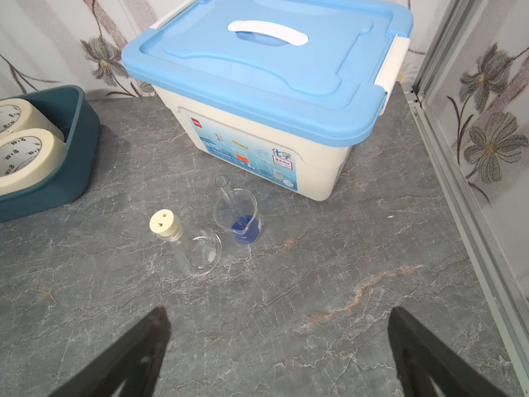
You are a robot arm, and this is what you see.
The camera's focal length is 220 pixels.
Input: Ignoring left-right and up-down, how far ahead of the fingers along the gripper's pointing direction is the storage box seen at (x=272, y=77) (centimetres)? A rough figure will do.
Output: 21
